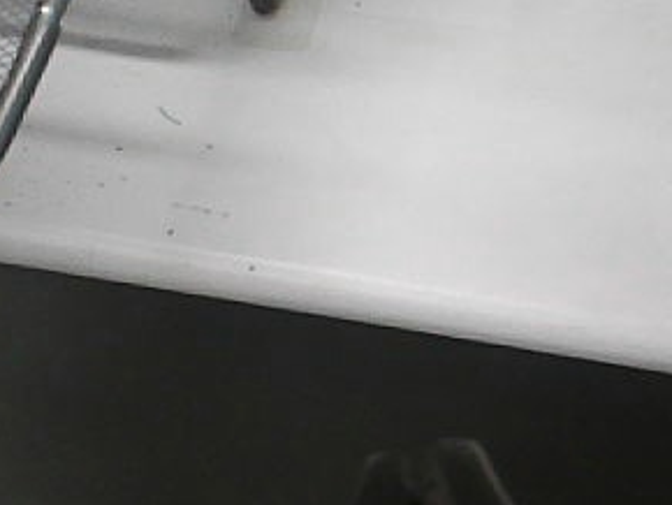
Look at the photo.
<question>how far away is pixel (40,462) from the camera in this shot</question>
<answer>115.6 cm.</answer>
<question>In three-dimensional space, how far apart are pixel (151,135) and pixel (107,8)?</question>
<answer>6.3 cm.</answer>
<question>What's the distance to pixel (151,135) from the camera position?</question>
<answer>42.1 cm.</answer>
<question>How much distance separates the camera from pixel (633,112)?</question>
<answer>42.0 cm.</answer>
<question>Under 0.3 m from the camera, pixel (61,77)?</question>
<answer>No.</answer>
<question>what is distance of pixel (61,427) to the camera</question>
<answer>116.9 cm.</answer>
